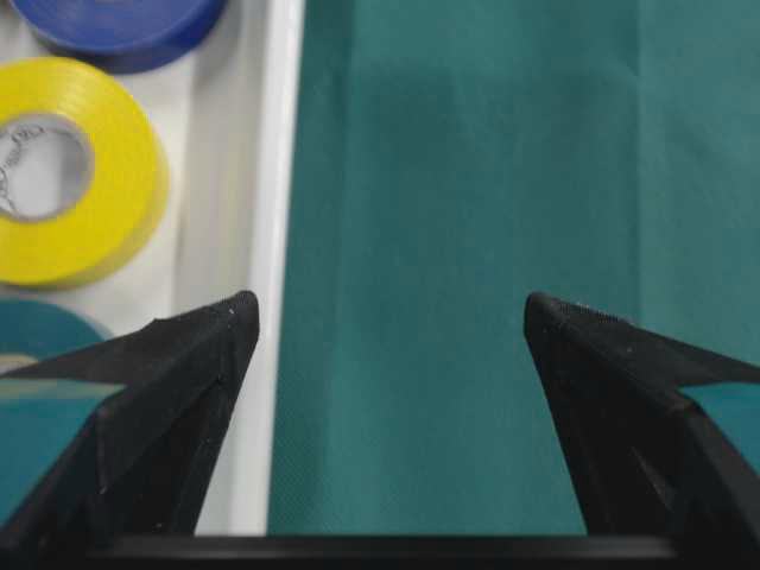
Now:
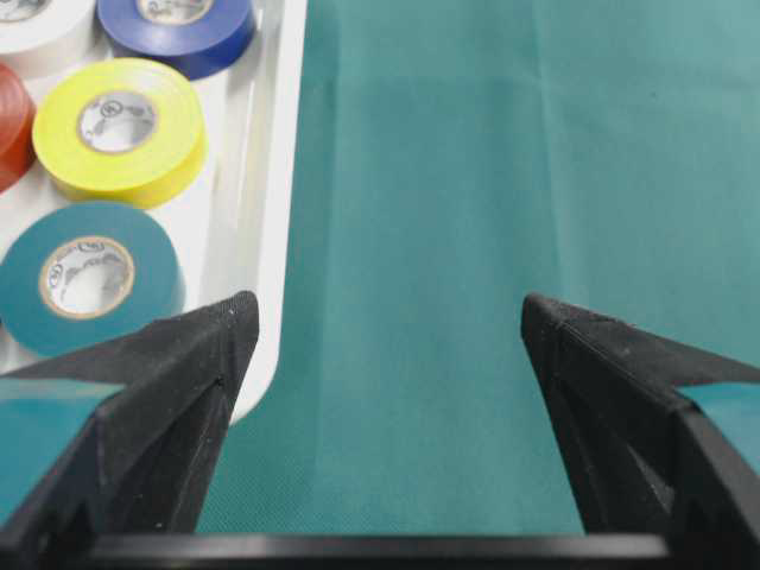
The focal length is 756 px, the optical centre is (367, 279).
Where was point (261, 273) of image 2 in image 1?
[242, 457]
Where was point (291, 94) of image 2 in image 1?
[281, 147]
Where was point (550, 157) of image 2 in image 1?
[643, 204]
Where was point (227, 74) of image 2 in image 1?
[191, 62]
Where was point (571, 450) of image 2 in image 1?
on the gripper
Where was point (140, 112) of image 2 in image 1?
[69, 137]
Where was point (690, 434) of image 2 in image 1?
on the gripper
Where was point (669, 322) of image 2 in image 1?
out of view
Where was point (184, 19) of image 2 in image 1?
out of view
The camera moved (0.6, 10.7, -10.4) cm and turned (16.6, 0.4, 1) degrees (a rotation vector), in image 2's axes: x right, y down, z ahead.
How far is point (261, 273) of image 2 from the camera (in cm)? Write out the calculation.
Same point in image 1: (242, 457)
Lens distortion: small
With the camera's turn undone = (242, 457) rotated by (-16.6, -0.4, -1) degrees = (226, 716)
Shift in y = 716 - 273 = 443 px
Pixels from centre = 716 - 279 = 437 px
Depth = (focal length * move down - pixels from centre * move ahead) / shift = (756 * 10.7 - 437 * (-10.4)) / 443 = (8089.2 - (-4544.8)) / 443 = 12634 / 443 = 28.5 cm
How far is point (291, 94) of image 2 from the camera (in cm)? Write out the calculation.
Same point in image 1: (281, 147)
Lens distortion: small
With the camera's turn undone = (281, 147) rotated by (-16.6, -0.4, -1) degrees = (276, 369)
Shift in y = 369 - 94 = 275 px
Pixels from centre = 369 - 279 = 90 px
Depth = (focal length * move down - pixels from centre * move ahead) / shift = (756 * 10.7 - 90 * (-10.4)) / 275 = (8089.2 - (-936)) / 275 = 9025.2 / 275 = 32.8 cm
